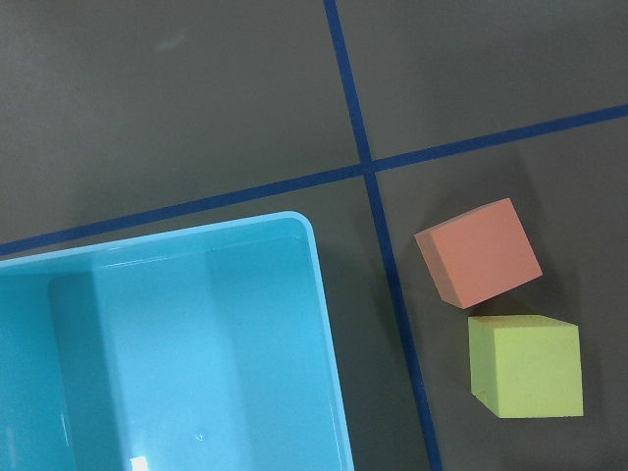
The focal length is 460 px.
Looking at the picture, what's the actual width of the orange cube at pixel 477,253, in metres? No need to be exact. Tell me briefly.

Around 0.08 meters, I'd say.

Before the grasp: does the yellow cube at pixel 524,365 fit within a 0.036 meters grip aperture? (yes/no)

no

